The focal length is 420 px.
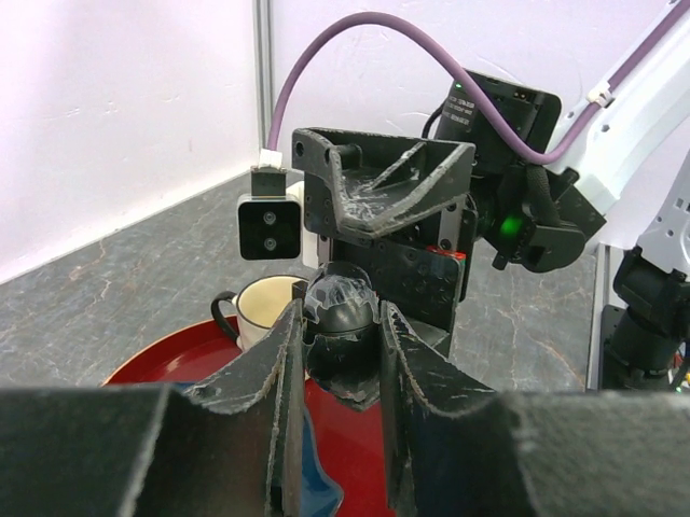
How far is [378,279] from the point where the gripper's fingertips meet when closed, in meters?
0.08

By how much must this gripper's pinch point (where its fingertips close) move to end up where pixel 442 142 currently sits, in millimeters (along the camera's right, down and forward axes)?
(41, -70, 34)

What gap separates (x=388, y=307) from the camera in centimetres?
14.3

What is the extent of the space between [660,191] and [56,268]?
0.93 metres

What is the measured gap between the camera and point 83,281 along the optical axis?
0.57 meters

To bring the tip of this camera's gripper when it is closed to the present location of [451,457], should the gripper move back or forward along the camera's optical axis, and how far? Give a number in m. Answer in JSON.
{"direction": "back", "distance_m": 0.098}

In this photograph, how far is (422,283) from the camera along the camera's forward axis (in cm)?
21.6

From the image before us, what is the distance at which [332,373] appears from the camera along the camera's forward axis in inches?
4.98

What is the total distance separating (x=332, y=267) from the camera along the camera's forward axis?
141 millimetres

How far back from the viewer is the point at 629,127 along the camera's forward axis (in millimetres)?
282

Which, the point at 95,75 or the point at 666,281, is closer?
the point at 666,281

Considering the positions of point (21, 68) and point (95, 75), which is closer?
point (21, 68)

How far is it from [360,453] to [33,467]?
0.39m

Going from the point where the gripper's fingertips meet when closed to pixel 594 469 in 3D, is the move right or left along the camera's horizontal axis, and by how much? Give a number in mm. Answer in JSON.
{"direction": "right", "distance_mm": 19}

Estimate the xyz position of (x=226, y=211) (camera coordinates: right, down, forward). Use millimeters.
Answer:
(-226, -88, 766)

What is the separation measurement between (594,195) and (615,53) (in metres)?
0.47

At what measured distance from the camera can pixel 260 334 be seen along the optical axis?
1.285 feet

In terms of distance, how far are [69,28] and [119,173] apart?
214 millimetres

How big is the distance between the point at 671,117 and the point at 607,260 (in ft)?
1.58

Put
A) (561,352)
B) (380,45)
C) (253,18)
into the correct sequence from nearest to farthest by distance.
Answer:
(561,352)
(380,45)
(253,18)

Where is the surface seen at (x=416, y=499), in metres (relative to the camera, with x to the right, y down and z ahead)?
(0.011, 0.039, 0.069)

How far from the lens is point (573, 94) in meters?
0.67

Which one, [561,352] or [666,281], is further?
[561,352]

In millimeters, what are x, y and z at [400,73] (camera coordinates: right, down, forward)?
(91, -345, 777)

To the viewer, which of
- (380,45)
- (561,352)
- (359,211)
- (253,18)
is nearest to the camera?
(359,211)

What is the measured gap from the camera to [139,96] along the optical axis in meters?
0.68

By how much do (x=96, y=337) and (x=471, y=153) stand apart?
48.0 centimetres
